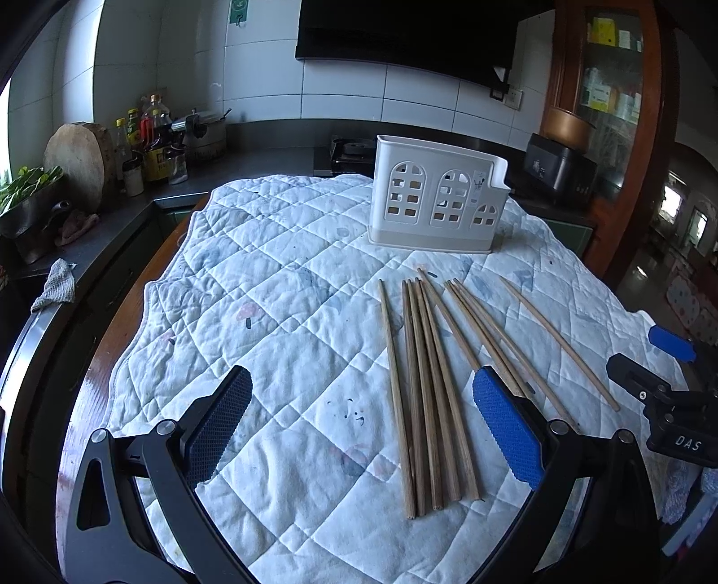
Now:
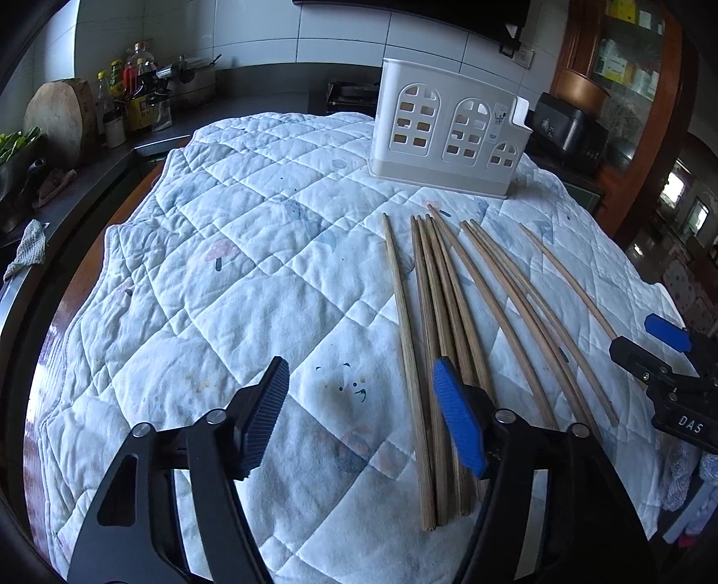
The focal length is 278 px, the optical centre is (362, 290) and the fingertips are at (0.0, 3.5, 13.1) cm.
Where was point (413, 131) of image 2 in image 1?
[404, 203]
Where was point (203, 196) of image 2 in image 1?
[228, 261]
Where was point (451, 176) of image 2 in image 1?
[439, 239]
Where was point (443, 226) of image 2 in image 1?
[429, 287]
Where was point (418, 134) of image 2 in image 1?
[408, 205]
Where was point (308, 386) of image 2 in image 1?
[321, 415]
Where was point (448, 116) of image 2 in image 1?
[433, 188]
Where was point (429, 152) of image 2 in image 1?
[418, 220]
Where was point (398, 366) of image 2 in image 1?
[388, 400]
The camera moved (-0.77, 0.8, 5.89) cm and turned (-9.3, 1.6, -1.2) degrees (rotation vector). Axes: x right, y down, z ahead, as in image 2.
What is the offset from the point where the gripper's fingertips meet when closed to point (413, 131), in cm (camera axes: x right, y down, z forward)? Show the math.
In image 1: (404, 203)
Lens distortion: too large to triangulate
Depth ~ 26.4 cm
Right of the camera ~ 5.6 cm
Down from the camera ~ -17.3 cm
Offset = (right, down, depth) - fingertips = (5.6, -17.3, 26.4) - (0.0, 3.5, 13.1) = (5.6, -20.8, 13.3) cm
Between the fingers? no
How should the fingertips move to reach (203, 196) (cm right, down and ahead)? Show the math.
In image 1: (228, 261)
Lens distortion: too large to triangulate
Depth ~ 25.0 cm
Right of the camera ~ -17.0 cm
Down from the camera ~ -10.0 cm
Offset = (right, down, depth) - fingertips = (-17.0, -10.0, 25.0) - (0.0, 3.5, 13.1) = (-17.0, -13.5, 11.9) cm
Between the fingers? no
